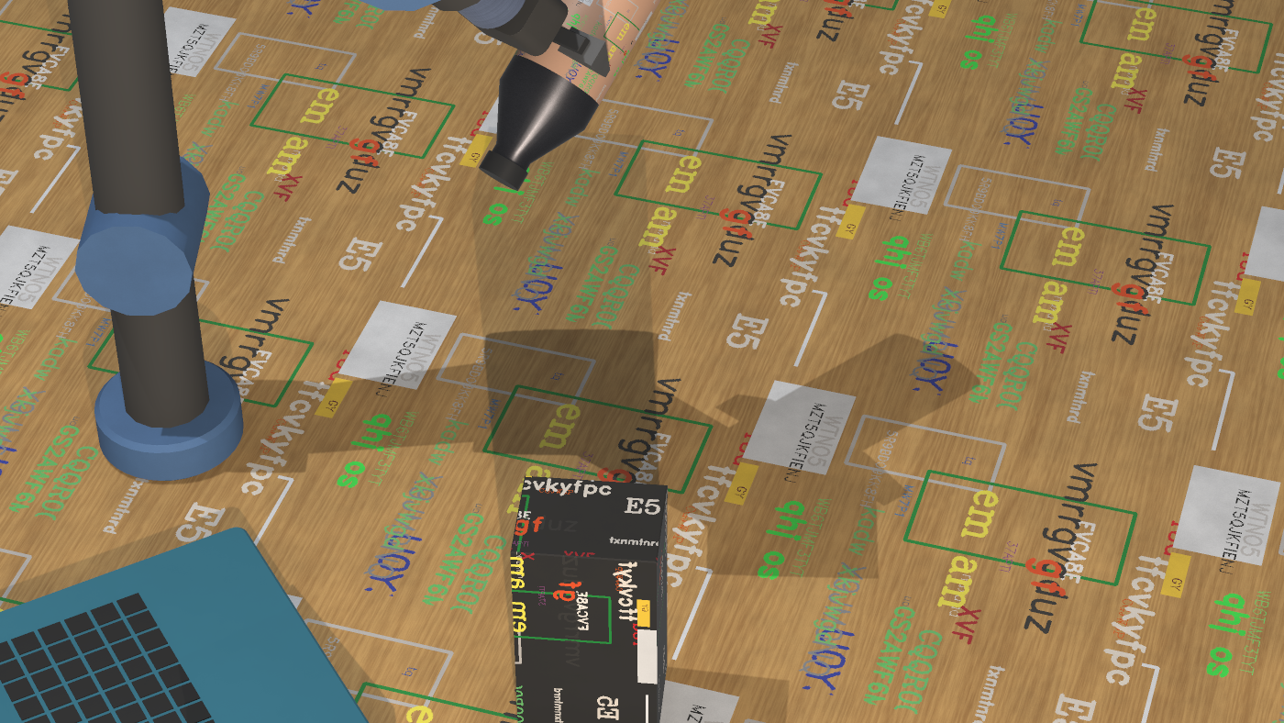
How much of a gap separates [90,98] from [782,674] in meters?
0.600

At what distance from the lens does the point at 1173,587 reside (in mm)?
2172

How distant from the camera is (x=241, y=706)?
2076mm

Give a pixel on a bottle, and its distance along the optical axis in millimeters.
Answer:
(559,87), 2025 millimeters

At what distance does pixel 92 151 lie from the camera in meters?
2.099

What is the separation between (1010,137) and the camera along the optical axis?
256.0 cm

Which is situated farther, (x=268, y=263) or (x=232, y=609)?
(x=268, y=263)

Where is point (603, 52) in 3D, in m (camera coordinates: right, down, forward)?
(-0.024, -0.196, 1.991)

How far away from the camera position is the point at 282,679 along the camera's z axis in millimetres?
2094

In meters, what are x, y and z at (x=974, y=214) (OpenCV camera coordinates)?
(0.264, -0.117, 2.484)

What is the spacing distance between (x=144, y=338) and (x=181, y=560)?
157mm

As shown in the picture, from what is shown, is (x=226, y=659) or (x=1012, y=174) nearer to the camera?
(x=226, y=659)

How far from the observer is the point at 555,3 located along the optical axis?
77.97 inches

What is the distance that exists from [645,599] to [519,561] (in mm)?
83

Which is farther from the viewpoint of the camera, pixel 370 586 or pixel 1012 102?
pixel 1012 102

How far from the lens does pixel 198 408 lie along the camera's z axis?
2.254m

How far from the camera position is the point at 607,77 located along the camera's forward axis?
204.3 centimetres

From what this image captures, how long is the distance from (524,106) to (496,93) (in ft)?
1.915
